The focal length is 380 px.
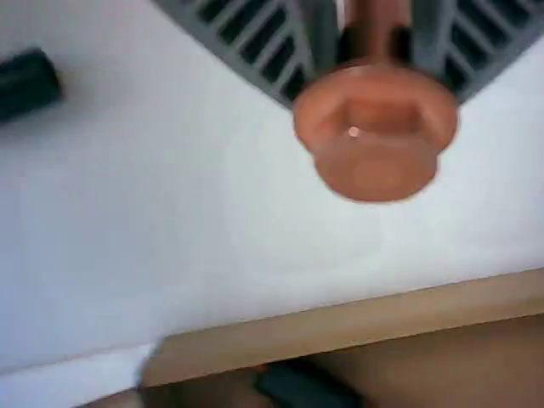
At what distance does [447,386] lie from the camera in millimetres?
262

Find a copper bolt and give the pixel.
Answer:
[374,127]

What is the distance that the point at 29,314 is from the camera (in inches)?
10.99

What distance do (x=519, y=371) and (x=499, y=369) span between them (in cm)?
1.4

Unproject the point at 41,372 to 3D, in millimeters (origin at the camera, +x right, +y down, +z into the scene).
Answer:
(-164, 120, 273)

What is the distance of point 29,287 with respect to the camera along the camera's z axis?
0.282 m

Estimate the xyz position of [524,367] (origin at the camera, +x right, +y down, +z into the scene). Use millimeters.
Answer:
(173, 112, 262)

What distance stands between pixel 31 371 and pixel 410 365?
10.49 inches

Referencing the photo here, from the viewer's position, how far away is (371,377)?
26.6cm

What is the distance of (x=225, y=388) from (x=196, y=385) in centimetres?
2.0

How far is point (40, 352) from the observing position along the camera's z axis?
0.275 m

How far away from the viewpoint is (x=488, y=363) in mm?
263

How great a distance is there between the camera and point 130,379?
0.271 meters

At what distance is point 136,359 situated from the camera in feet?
0.896

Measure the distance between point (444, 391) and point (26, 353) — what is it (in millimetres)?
294
